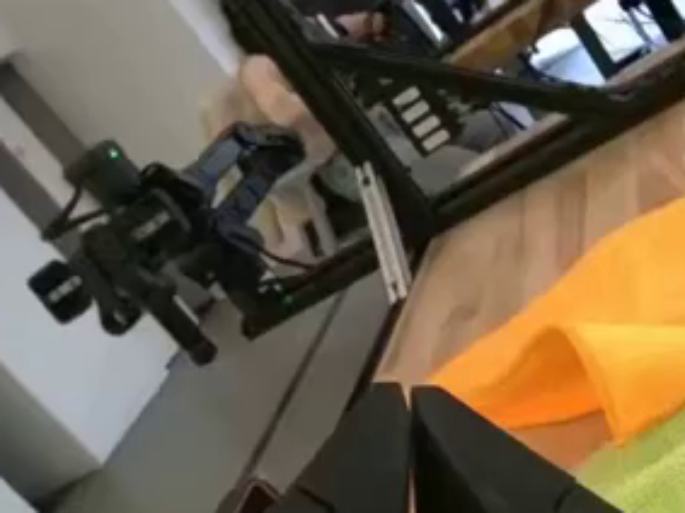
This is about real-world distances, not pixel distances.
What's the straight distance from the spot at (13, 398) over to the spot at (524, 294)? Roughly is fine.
Approximately 343 cm.
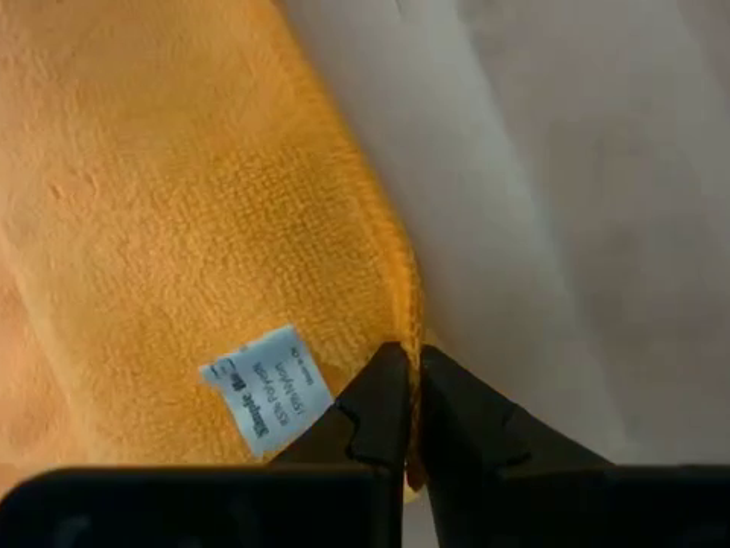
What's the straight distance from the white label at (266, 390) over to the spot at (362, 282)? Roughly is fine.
Approximately 3 cm.
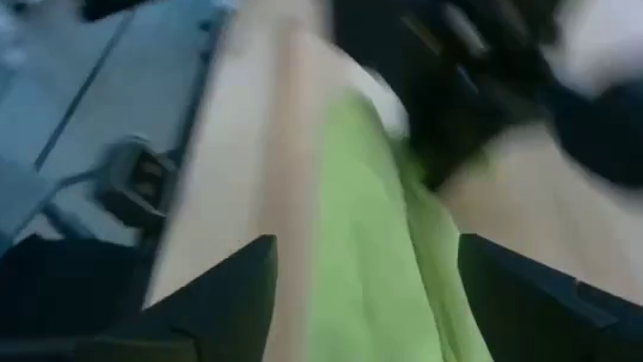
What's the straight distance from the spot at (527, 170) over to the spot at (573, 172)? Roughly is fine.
Approximately 2 cm.
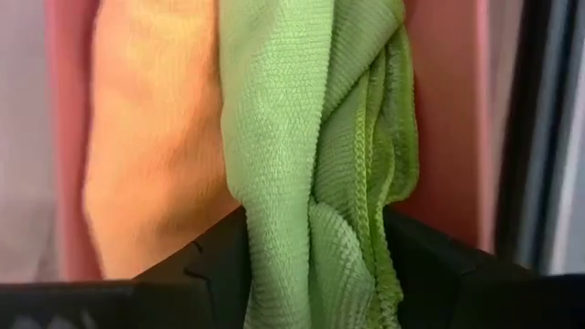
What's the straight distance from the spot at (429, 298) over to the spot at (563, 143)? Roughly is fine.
Approximately 14 cm.
